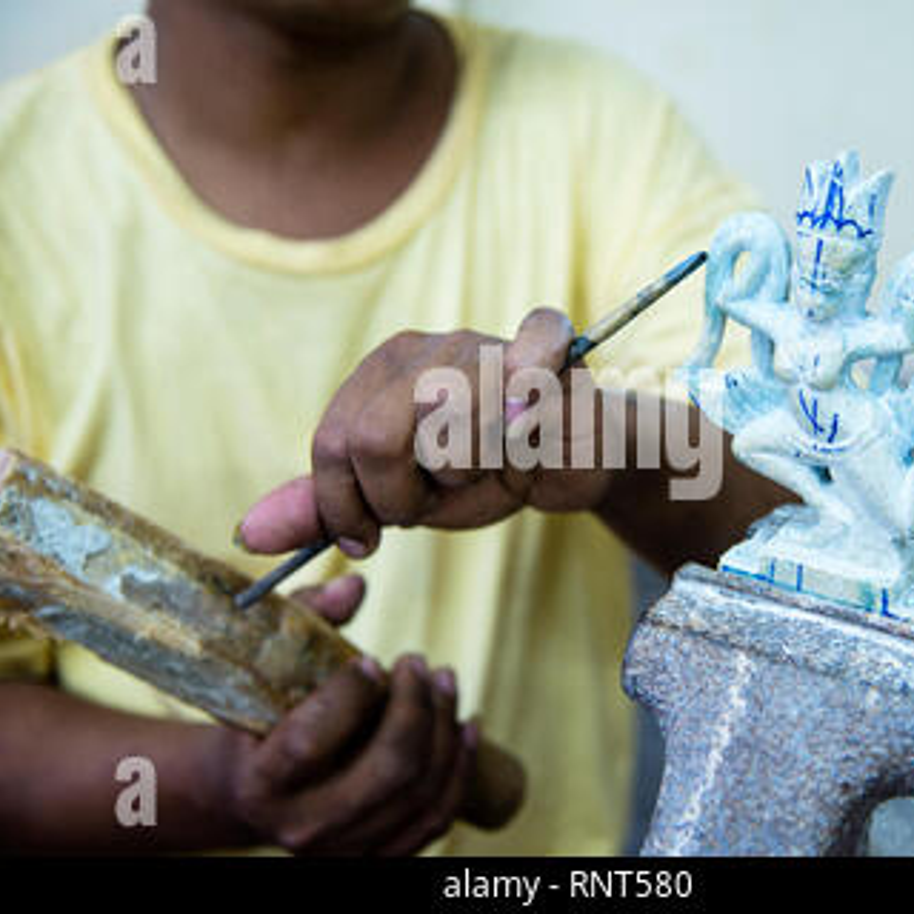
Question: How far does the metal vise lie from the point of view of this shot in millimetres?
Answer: About 727 mm from the camera.

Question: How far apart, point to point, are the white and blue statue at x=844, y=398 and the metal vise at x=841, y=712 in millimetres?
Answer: They're about 135 mm apart.

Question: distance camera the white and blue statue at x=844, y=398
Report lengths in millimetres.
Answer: It's roughly 787 mm from the lens.

